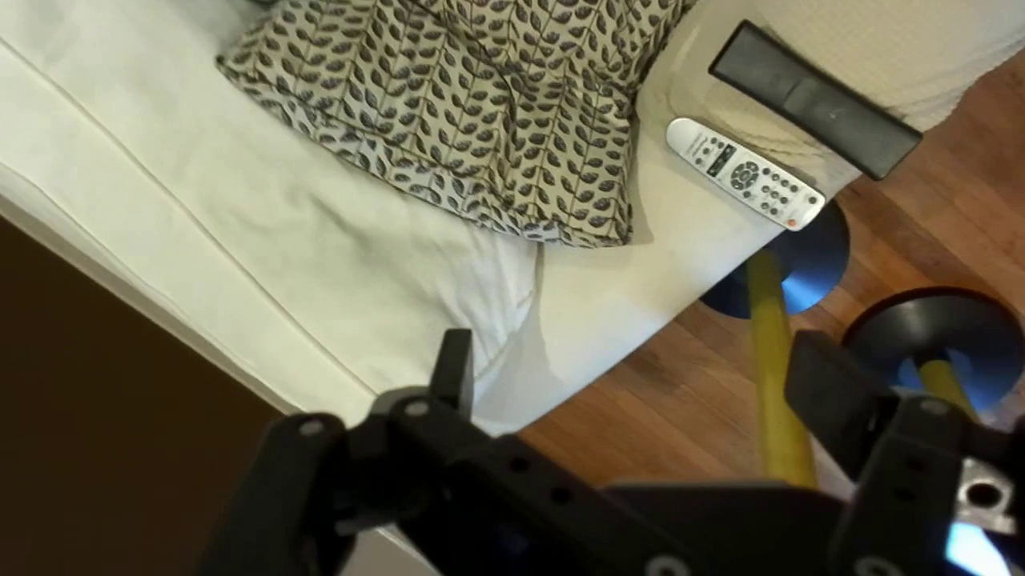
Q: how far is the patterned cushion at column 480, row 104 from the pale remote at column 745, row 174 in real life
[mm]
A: around 285mm
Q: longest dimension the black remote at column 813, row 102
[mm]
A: around 187mm
